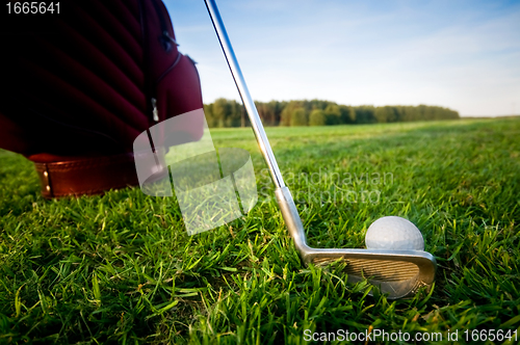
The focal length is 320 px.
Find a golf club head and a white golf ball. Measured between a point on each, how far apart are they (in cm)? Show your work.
Golf club head: at (364, 262), depth ≈ 21.5 cm
White golf ball: at (394, 235), depth ≈ 23.5 cm
Offset in the image plane ≈ 3.2 cm
Depth offset = 23.5 - 21.5 = 2.0 cm
Total distance = √(offset in the image plane² + depth offset²) = √(3.2² + 2.0²) = 3.8 cm
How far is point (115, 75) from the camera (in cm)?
33.9
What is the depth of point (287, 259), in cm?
23.5
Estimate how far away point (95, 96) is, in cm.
33.5
